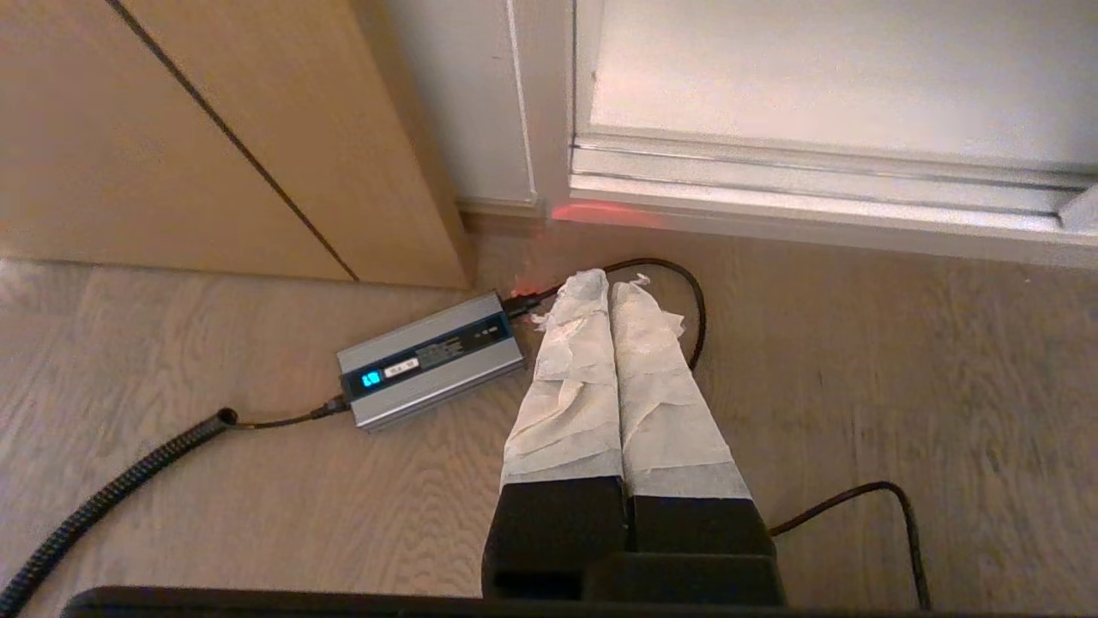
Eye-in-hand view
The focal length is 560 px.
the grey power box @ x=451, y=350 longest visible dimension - 22 centimetres
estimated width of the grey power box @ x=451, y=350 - 11 centimetres
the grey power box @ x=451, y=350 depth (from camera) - 71 centimetres
